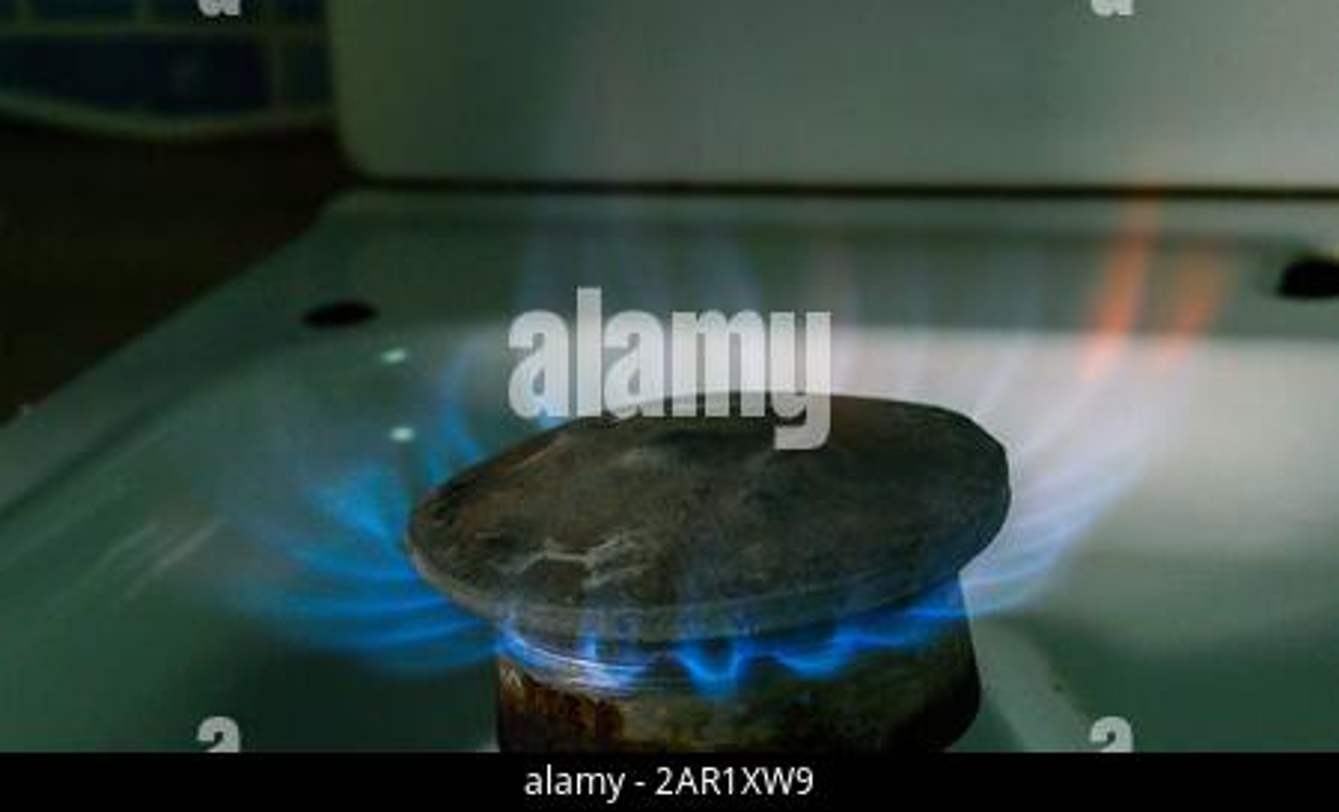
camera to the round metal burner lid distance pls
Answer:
About 32 centimetres
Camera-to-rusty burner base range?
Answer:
About 32 centimetres
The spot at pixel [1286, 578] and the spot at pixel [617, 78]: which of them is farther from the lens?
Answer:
The spot at pixel [617, 78]
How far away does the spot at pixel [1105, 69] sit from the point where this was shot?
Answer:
About 44 centimetres
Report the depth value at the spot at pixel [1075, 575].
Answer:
About 41 centimetres
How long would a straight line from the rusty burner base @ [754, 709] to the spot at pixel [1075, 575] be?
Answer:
About 11 centimetres
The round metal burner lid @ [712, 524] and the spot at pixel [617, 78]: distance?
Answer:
About 16 centimetres
